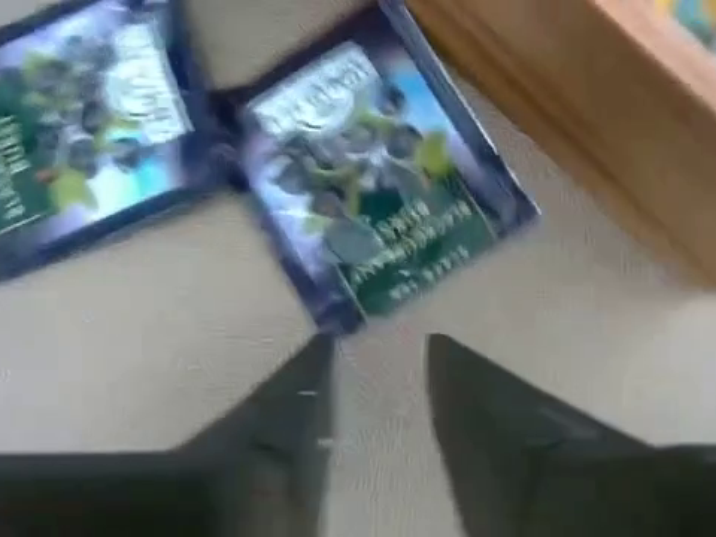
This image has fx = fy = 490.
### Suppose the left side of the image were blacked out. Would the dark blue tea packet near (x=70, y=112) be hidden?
yes

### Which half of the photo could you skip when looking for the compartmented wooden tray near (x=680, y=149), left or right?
left

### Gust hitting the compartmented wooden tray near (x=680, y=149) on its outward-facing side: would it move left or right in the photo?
left

